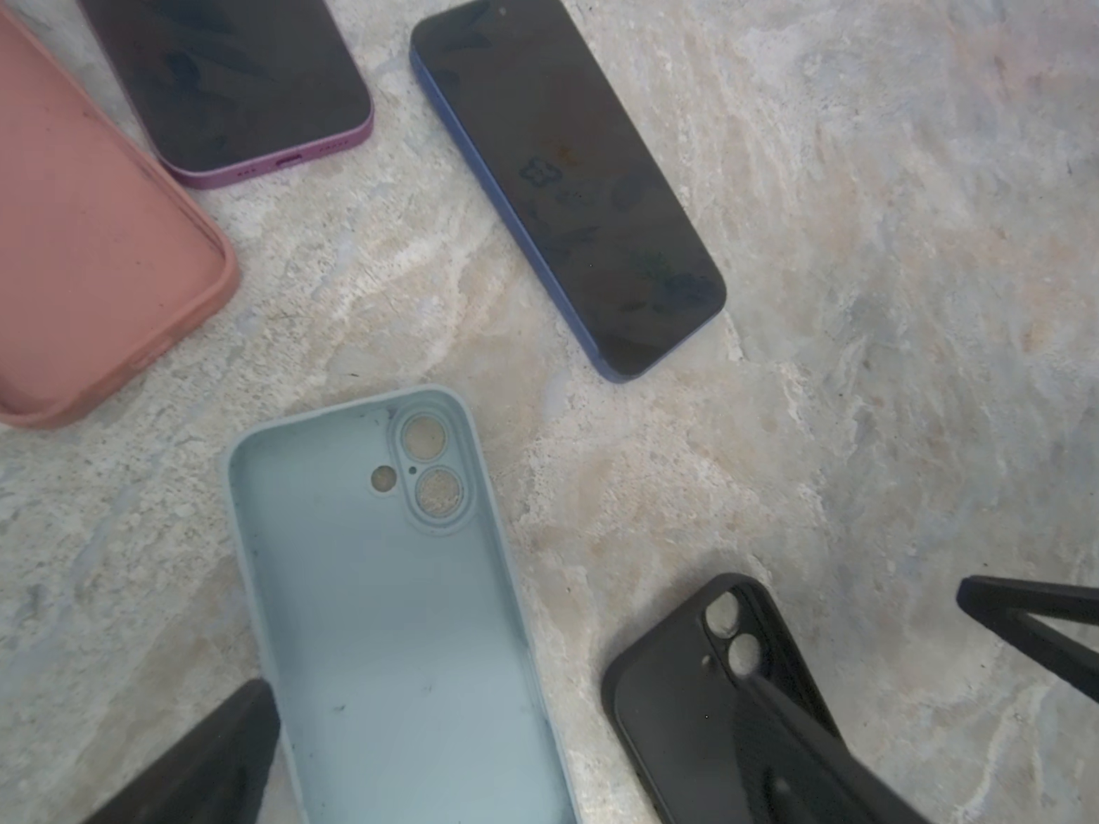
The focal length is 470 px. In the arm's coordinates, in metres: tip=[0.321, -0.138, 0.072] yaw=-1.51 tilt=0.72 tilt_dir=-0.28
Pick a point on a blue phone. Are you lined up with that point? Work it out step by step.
Blue phone: at (573, 190)
Spot straight below the gripper: (445, 643)
Error right in the image ~ 0.045 m
Error up in the image ~ 0.156 m
Image right, in the arm's axes = (cos(yaw), sin(yaw)) = (cos(-1.51), sin(-1.51)) = (0.061, -0.998)
Image up, in the arm's axes = (-sin(yaw), cos(yaw)) = (0.998, 0.061)
Move = error right * image right + error up * image up = 0.045 * (0.061, -0.998) + 0.156 * (0.998, 0.061) = (0.158, -0.035) m
Target = tip + move = (0.321, -0.138) + (0.158, -0.035) = (0.479, -0.173) m
Length of the move = sqrt(0.158**2 + (-0.035)**2) = 0.162 m
Lined up (within 0.02 m)? 0.162 >= 0.02, so no
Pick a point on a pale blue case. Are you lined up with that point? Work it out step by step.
Pale blue case: at (404, 621)
Spot straight below the gripper: (445, 643)
Error right in the image ~ -0.014 m
Error up in the image ~ 0.007 m
Image right, in the arm's axes = (cos(yaw), sin(yaw)) = (cos(-1.51), sin(-1.51)) = (0.061, -0.998)
Image up, in the arm's axes = (-sin(yaw), cos(yaw)) = (0.998, 0.061)
Move = error right * image right + error up * image up = -0.014 * (0.061, -0.998) + 0.007 * (0.998, 0.061) = (0.006, 0.014) m
Target = tip + move = (0.321, -0.138) + (0.006, 0.014) = (0.327, -0.124) m
Length of the move = sqrt(0.006**2 + 0.014**2) = 0.015 m
Lined up (within 0.02 m)? 0.015 < 0.02, so yes
